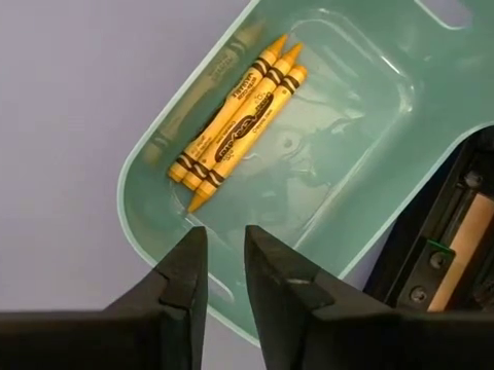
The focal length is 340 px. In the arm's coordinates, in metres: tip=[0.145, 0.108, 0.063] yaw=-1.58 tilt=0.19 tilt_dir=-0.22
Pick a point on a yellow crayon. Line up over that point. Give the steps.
Yellow crayon: at (269, 56)
Where the gripper would land: (215, 196)
Gap right in the picture ≈ 0.026 m
Gap up in the picture ≈ 0.071 m
Picture right, in the arm's axes = (cos(yaw), sin(yaw)) = (cos(-1.58), sin(-1.58)) = (-0.009, -1.000)
Picture up, in the arm's axes = (-sin(yaw), cos(yaw)) = (1.000, -0.009)
Move = gap right · picture right + gap up · picture up = 0.026 · (-0.009, -1.000) + 0.071 · (1.000, -0.009) = (0.071, -0.027) m
Target = tip + move = (0.145, 0.108) + (0.071, -0.027) = (0.216, 0.081) m
Distance to move = √(0.071² + (-0.027)²) = 0.076 m
Already lined up (within 0.02 m)? 0.076 ≥ 0.02, so no
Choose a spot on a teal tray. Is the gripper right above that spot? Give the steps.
Teal tray: at (416, 63)
Where the gripper would land: (215, 196)
Gap right in the picture ≈ 0.097 m
Gap up in the picture ≈ 0.068 m
Picture right, in the arm's axes = (cos(yaw), sin(yaw)) = (cos(-1.58), sin(-1.58)) = (-0.009, -1.000)
Picture up, in the arm's axes = (-sin(yaw), cos(yaw)) = (1.000, -0.009)
Move = gap right · picture right + gap up · picture up = 0.097 · (-0.009, -1.000) + 0.068 · (1.000, -0.009) = (0.067, -0.098) m
Target = tip + move = (0.145, 0.108) + (0.067, -0.098) = (0.212, 0.010) m
Distance to move = √(0.067² + (-0.098)²) = 0.119 m
Lined up (within 0.02 m)? 0.119 ≥ 0.02, so no
